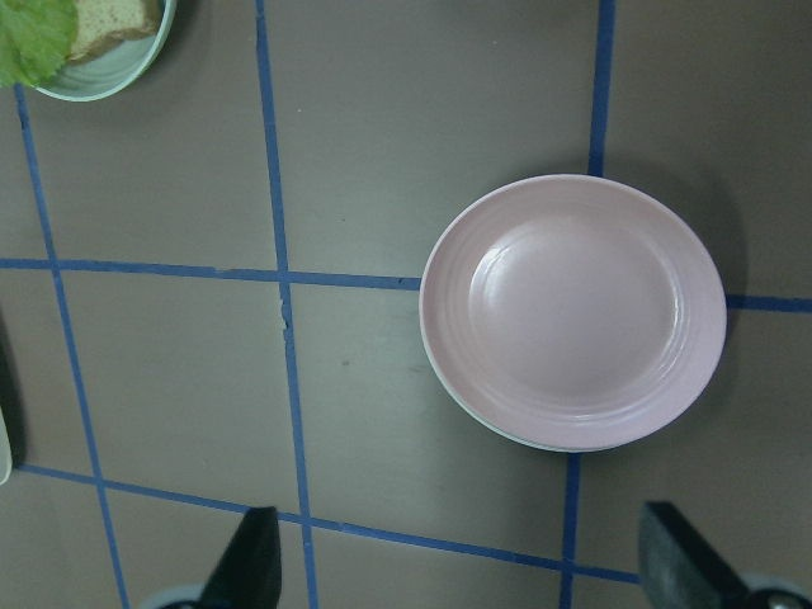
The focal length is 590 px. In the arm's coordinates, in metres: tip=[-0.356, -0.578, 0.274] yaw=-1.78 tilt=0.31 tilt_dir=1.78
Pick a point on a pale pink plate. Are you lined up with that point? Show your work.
Pale pink plate: at (574, 314)
Going straight down, the gripper lands at: (539, 293)
Error right in the picture ~ 0.024 m
Error up in the picture ~ -0.014 m
Picture right, in the arm's axes = (cos(yaw), sin(yaw)) = (cos(-1.78), sin(-1.78)) = (-0.208, -0.978)
Picture up, in the arm's axes = (-sin(yaw), cos(yaw)) = (0.978, -0.208)
Move = error right * picture right + error up * picture up = 0.024 * (-0.208, -0.978) + (-0.014) * (0.978, -0.208) = (-0.019, -0.021) m
Goal = tip + move = (-0.356, -0.578) + (-0.019, -0.021) = (-0.375, -0.599) m
Length of the move = sqrt((-0.019)**2 + (-0.021)**2) = 0.028 m
Lined up (within 0.02 m)? 0.028 >= 0.02, so no
